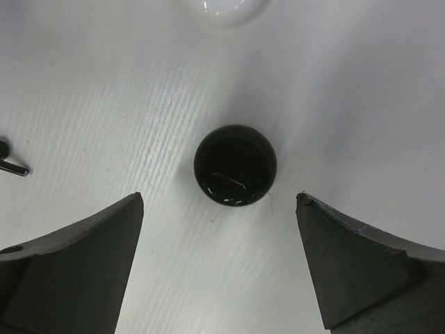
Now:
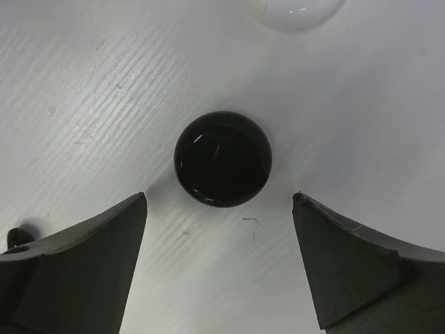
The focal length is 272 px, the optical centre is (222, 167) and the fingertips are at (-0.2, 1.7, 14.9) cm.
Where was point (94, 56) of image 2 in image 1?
[101, 99]
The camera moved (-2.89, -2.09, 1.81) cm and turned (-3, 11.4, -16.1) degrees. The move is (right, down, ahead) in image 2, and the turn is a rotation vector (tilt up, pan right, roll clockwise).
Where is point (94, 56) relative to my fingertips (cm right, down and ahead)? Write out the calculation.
Match in image 1: (101, 99)
Lens distortion: small
With the camera's turn undone = (101, 99) rotated by (3, -11.4, 16.1) degrees = (57, 32)
Disparity in x = 57 − 94 = -37 px
Pixels from centre = 57 − 222 = -165 px
Depth = (focal length × move right − pixels from centre × move ahead) / disparity = (272 × (-2.89) − (-165) × 1.81) / (-37) = (-786.08 − (-298.65)) / (-37) = -487.43 / (-37) = 13.2 cm
Right of the camera = (x − centre x) × depth / focal length = (94 − 222) × 13.2 / 272 = -6.2 cm
Down from the camera = (y − centre y) × depth / focal length = (56 − 167) × 13.2 / 272 = -5.4 cm
From the fingertips = (right, down, depth) − fingertips = (-6.2, -5.4, 13.2) − (-0.2, 1.7, 14.9) = (-6.0, -7.1, -1.7) cm
Between the fingers? no
